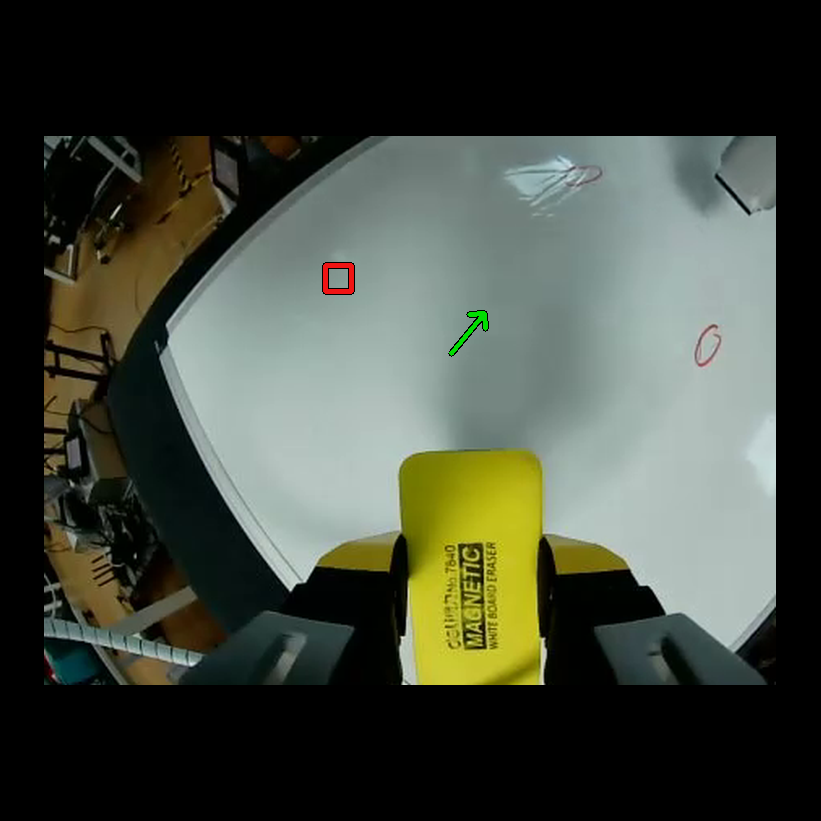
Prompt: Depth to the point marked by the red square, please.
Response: 0.228 m.

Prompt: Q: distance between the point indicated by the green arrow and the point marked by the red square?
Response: 0.107 m.

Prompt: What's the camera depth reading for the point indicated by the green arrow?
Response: 0.206 m.

